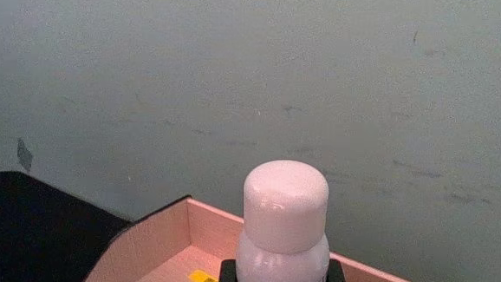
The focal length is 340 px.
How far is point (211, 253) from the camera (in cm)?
34.2
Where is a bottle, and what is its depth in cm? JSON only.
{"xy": [283, 242], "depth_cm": 12.7}
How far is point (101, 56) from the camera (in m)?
0.459
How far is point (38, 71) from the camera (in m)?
0.557
